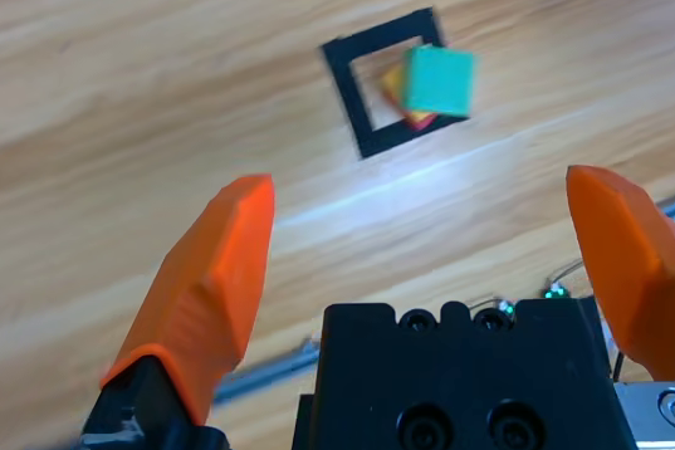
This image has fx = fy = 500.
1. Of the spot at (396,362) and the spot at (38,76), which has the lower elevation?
the spot at (38,76)
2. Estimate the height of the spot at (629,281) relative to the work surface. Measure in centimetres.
32.9 cm
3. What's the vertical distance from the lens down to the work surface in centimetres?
42.5 cm
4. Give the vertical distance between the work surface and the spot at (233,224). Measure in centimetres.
31.4 cm
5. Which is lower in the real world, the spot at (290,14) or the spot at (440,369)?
the spot at (290,14)
